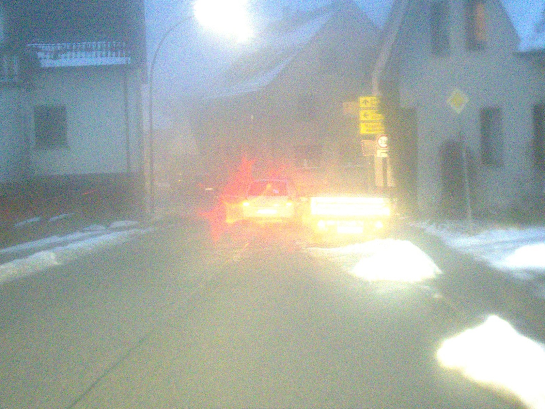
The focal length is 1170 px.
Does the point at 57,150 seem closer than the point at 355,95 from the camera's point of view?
Yes

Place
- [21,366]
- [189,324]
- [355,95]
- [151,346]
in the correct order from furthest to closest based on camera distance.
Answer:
1. [355,95]
2. [189,324]
3. [151,346]
4. [21,366]

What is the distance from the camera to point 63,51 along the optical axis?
34.4 meters

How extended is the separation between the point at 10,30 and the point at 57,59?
172 cm

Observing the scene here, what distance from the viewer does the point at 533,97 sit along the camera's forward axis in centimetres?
2830

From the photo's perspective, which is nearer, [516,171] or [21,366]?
[21,366]

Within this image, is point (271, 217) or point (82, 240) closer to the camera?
point (82, 240)

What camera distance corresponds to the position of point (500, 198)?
99.0ft

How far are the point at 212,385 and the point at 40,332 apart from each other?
334 cm

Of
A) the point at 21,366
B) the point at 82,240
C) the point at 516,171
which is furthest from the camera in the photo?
the point at 516,171

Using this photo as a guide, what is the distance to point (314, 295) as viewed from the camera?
14544 millimetres

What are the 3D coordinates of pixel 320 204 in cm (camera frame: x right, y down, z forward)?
(101, 0, 2464)

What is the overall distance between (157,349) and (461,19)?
74.5 ft

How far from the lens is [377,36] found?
47499 millimetres

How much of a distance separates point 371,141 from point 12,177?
25298mm

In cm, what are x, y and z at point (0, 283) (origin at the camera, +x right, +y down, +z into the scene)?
(-368, 106, 1579)

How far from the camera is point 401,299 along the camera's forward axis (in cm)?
1427

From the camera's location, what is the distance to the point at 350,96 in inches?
1885

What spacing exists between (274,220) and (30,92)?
772cm

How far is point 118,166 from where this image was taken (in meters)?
35.1

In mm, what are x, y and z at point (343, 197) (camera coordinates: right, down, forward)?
(1491, -149, 24669)

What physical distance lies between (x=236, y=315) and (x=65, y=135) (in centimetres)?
2343

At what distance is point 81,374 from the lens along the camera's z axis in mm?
8905
